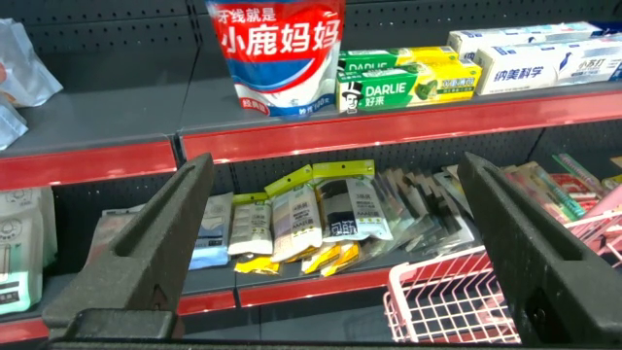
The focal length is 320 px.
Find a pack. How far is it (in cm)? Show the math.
Pixel: (279, 35)
Edges: (225, 58), (337, 58)
Size in the image = 337 - 225 = 112 px
Actual size ≈ 13.1 cm
Distance from the camera = focal length · actual size / size in the image = 320 · 13.1 / 112 = 37.4 cm
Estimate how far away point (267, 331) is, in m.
0.996
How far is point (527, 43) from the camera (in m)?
0.459
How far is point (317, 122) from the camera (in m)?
0.408
